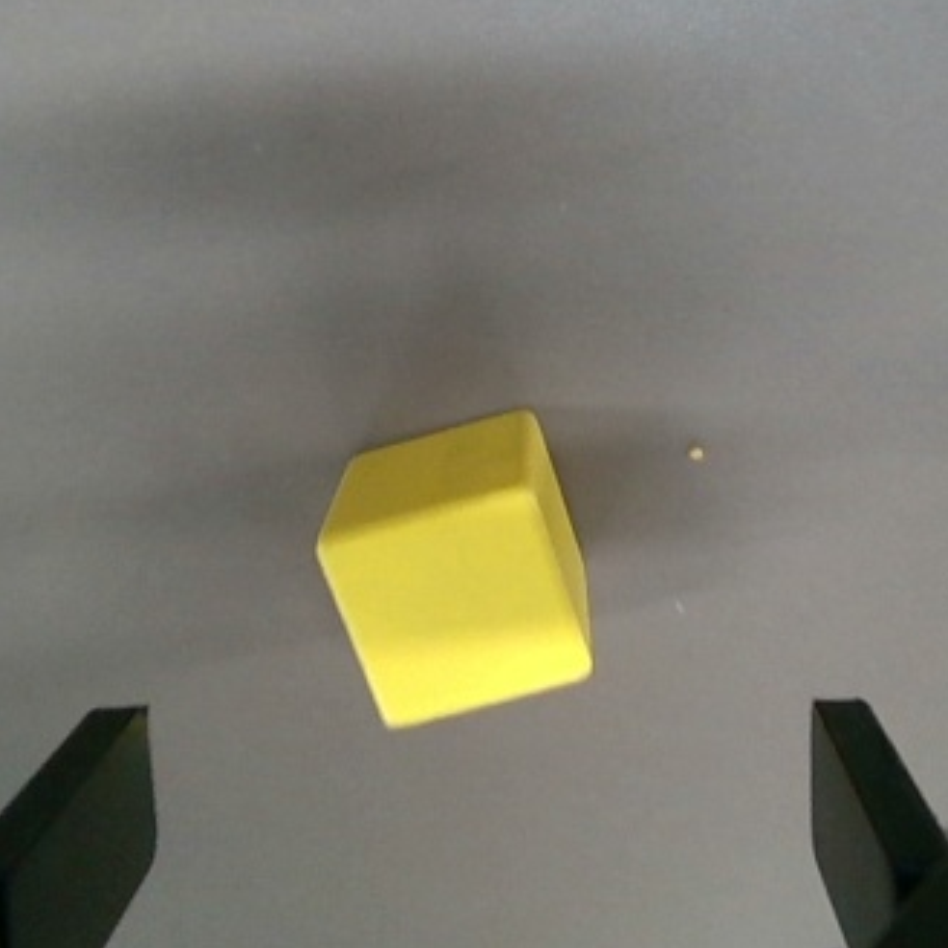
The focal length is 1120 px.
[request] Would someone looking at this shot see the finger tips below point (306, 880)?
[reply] no
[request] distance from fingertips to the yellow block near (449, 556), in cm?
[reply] 7.6 cm
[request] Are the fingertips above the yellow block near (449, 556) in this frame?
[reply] no
